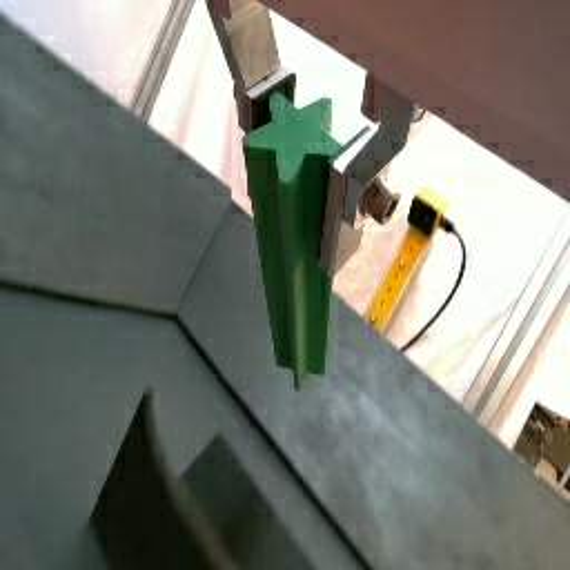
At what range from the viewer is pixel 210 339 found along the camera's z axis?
0.49 meters

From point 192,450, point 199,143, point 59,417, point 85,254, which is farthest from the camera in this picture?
point 199,143

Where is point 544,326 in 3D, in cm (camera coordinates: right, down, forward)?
(35.9, 3.9, 46.5)

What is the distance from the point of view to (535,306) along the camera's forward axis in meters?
0.48

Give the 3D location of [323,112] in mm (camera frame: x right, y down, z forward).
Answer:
(17, -49, 130)

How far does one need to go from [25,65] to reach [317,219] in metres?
0.40

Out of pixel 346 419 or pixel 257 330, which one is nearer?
pixel 346 419

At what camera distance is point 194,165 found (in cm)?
57.8

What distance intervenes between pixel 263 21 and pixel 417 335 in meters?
0.52

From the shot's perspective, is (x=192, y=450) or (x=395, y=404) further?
(x=395, y=404)

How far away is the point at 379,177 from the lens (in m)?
0.10

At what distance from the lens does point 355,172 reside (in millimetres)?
105

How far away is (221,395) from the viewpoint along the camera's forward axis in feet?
1.43

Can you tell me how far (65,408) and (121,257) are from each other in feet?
0.65

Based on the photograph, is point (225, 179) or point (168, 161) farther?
point (225, 179)

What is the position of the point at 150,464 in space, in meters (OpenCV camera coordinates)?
(-0.073, 0.075, 0.197)

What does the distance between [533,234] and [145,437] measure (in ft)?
1.86

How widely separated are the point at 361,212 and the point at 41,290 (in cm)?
36.2

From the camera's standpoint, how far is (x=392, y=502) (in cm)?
37.7

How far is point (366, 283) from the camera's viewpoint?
0.62 meters

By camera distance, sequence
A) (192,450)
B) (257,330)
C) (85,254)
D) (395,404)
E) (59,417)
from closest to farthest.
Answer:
1. (59,417)
2. (192,450)
3. (85,254)
4. (395,404)
5. (257,330)

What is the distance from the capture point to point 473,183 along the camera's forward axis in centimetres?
56.2

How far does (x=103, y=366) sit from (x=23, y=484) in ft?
0.44
